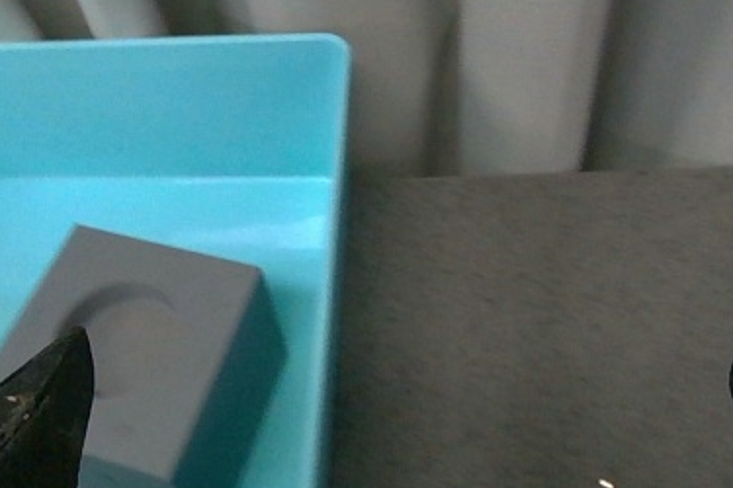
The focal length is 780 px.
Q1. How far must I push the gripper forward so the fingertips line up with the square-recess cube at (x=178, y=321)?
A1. The forward offset of the square-recess cube at (x=178, y=321) from the gripper's fingertips along the gripper's pointing direction is 16 centimeters.

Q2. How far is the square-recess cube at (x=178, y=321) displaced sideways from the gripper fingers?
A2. The side-to-side move that centers the gripper on the square-recess cube at (x=178, y=321) is 7 centimeters to the left.

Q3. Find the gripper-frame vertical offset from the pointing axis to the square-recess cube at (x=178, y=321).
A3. The up/down move of the end effector in its own frame that lines it up with the square-recess cube at (x=178, y=321) is 13 centimeters down.

